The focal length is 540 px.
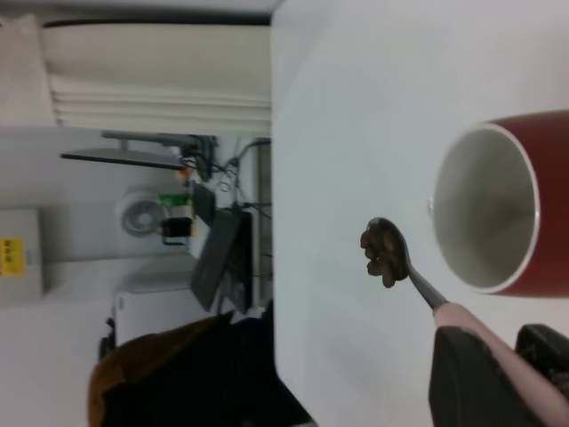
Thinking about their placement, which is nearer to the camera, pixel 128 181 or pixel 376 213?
pixel 376 213

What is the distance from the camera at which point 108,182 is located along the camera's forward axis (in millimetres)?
2588

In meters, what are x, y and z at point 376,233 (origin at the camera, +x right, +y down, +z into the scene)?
(0.038, 0.006, 0.213)

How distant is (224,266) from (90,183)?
148.9 cm

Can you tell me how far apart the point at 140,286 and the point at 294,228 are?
207.0cm

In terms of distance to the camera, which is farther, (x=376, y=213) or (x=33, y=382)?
(x=33, y=382)

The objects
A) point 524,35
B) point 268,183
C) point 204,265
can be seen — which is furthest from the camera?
point 204,265

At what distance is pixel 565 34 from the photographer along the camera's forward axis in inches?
11.99

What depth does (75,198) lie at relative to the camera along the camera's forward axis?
255.3 centimetres

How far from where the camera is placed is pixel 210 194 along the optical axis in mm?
1726

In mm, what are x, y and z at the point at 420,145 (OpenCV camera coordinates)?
(116, -60, 448)

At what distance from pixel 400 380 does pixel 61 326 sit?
2447mm

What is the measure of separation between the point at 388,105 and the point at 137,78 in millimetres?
410

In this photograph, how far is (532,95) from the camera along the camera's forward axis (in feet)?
1.08

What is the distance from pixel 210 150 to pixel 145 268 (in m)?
1.26

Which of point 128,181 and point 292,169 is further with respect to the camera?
point 128,181

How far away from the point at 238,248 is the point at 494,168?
107.1 centimetres

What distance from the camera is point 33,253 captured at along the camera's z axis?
253.7cm

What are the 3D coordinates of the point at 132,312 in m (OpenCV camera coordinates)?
(-0.712, 0.454, 2.608)

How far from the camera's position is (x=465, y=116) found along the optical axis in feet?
1.29

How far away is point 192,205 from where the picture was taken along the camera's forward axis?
206.2 cm

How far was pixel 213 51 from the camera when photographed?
2.624ft

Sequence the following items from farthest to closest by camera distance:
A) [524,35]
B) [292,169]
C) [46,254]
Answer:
[46,254] → [292,169] → [524,35]
